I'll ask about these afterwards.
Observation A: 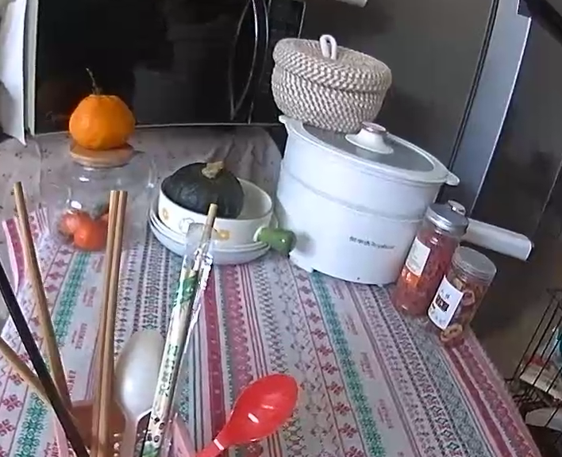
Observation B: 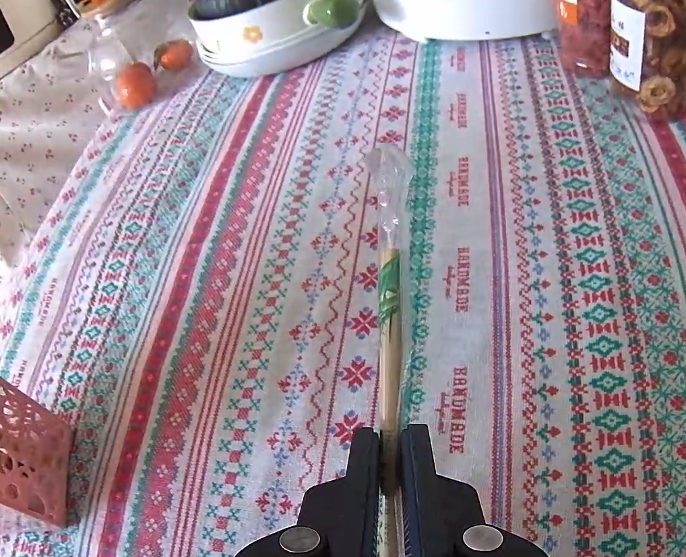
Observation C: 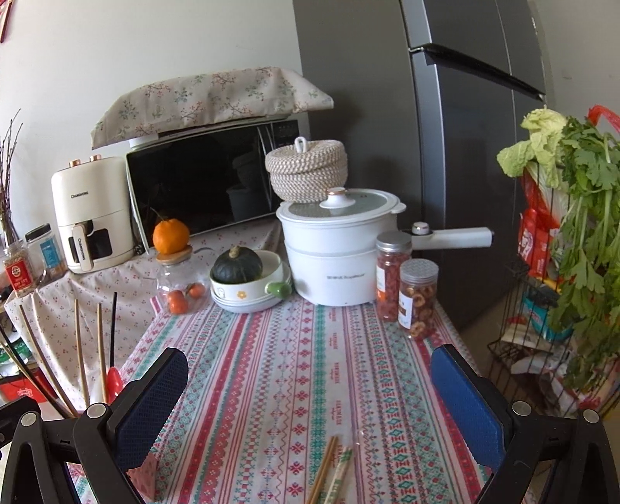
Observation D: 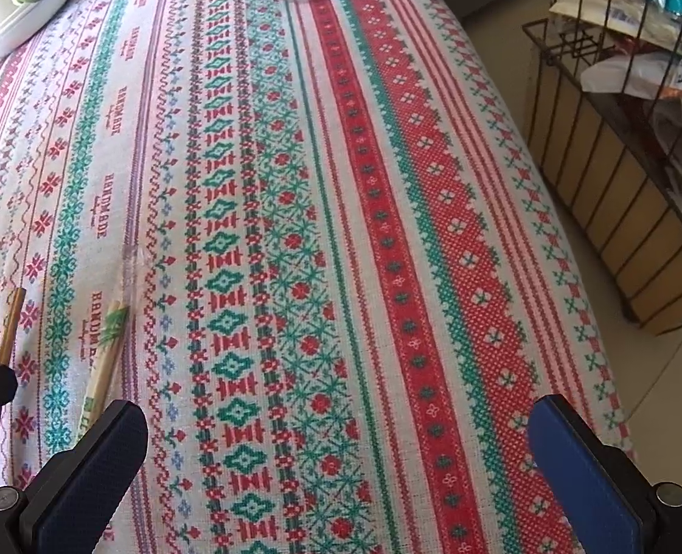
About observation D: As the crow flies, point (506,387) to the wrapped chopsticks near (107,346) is 16.1 cm.
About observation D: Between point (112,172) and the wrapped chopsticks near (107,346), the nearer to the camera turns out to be the wrapped chopsticks near (107,346).
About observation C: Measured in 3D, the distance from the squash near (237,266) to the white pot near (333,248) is 19.5 cm.
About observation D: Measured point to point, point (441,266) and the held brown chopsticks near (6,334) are 21.2 cm apart.
